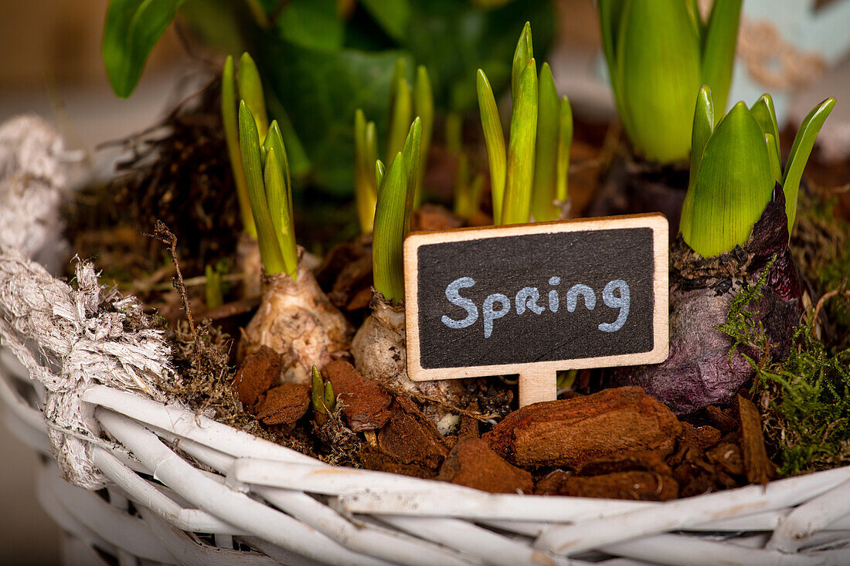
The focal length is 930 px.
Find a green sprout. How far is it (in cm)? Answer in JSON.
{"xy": [526, 141], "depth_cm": 26.1}
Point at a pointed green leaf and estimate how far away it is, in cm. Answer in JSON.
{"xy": [235, 144], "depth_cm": 30.6}
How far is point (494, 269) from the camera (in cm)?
25.3
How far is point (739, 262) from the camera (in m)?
0.26
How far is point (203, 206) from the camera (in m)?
0.34
